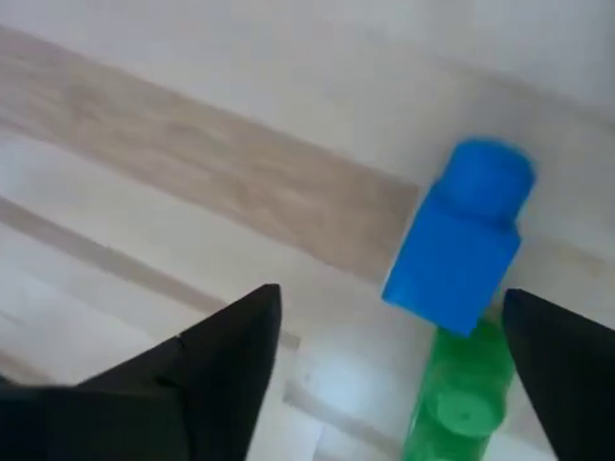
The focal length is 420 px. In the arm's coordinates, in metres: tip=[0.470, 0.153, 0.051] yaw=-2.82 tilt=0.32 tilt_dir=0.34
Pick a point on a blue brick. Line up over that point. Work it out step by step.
Blue brick: at (459, 243)
Spot straight below the gripper: (413, 262)
Gap right in the image ~ 0.013 m
Gap up in the image ~ 0.008 m
Image right, in the arm's axes = (cos(yaw), sin(yaw)) = (cos(-2.82), sin(-2.82)) = (-0.949, -0.316)
Image up, in the arm's axes = (-sin(yaw), cos(yaw)) = (0.316, -0.949)
Move = gap right * image right + gap up * image up = 0.013 * (-0.949, -0.316) + 0.008 * (0.316, -0.949) = (-0.010, -0.012) m
Target = tip + move = (0.470, 0.153) + (-0.010, -0.012) = (0.460, 0.141) m
Distance to move = sqrt((-0.010)**2 + (-0.012)**2) = 0.016 m
Lined up before moving (within 0.02 m)? 0.016 < 0.02, so yes
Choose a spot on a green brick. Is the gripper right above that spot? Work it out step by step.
Green brick: at (458, 410)
Spot straight below the gripper: (413, 262)
Gap right in the image ~ 0.019 m
Gap up in the image ~ -0.051 m
Image right, in the arm's axes = (cos(yaw), sin(yaw)) = (cos(-2.82), sin(-2.82)) = (-0.949, -0.316)
Image up, in the arm's axes = (-sin(yaw), cos(yaw)) = (0.316, -0.949)
Move = gap right * image right + gap up * image up = 0.019 * (-0.949, -0.316) + (-0.051) * (0.316, -0.949) = (-0.034, 0.042) m
Target = tip + move = (0.470, 0.153) + (-0.034, 0.042) = (0.436, 0.195) m
Distance to move = sqrt((-0.034)**2 + 0.042**2) = 0.054 m
Lined up (within 0.02 m)? 0.054 >= 0.02, so no
